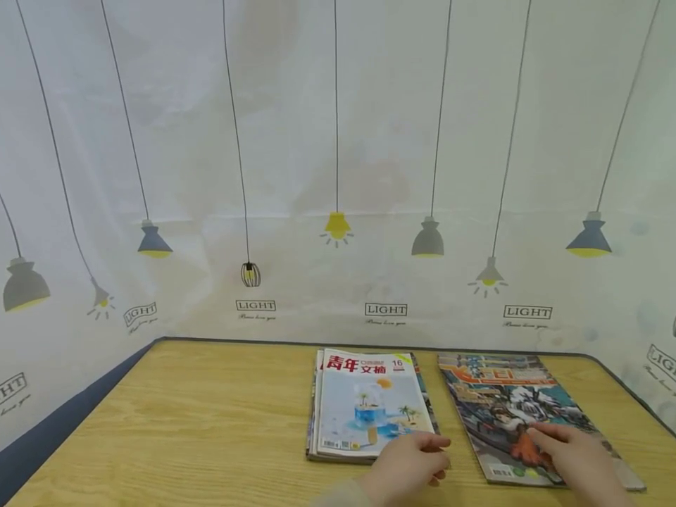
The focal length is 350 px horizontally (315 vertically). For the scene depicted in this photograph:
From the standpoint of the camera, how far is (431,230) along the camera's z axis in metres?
0.73

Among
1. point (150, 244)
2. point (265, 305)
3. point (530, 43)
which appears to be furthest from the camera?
point (265, 305)

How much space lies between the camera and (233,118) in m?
0.64

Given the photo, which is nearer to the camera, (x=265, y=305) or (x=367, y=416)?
(x=367, y=416)

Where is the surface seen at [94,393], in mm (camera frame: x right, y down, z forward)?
(-479, 306, 655)

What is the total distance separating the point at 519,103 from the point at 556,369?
0.58 metres

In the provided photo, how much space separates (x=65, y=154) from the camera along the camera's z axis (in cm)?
54.6

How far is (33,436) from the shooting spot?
1.852ft

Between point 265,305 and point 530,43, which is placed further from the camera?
point 265,305

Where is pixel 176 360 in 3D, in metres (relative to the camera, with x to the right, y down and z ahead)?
(-0.366, 0.269, 0.773)

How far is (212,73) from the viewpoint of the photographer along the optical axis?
2.016 ft

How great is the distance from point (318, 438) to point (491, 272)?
1.596 feet

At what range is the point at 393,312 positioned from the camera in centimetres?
78.7

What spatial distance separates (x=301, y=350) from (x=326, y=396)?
0.615 feet

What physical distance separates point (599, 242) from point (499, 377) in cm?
34.3

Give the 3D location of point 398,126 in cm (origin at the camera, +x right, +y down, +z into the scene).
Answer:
(11.0, -26.1, 66.7)

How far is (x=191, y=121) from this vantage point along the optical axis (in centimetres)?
64.4

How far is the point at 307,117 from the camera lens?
2.129 feet

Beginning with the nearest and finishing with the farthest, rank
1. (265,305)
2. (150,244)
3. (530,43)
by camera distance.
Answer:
(530,43)
(150,244)
(265,305)

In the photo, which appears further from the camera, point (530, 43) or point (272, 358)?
point (272, 358)

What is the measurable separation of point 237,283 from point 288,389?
0.27 metres

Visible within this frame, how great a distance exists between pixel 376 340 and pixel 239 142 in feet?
1.81

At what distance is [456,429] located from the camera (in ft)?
1.98
